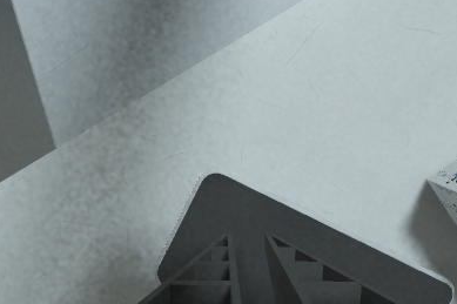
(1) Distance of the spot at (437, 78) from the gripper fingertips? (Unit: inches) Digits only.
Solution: 5.0
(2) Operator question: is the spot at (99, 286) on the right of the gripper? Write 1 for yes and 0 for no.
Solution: 0
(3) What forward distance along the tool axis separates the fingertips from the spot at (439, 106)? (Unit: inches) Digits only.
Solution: 2.1
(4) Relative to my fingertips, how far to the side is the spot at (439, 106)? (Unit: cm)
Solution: right by 9.9
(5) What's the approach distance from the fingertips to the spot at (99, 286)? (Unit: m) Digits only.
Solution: 0.059
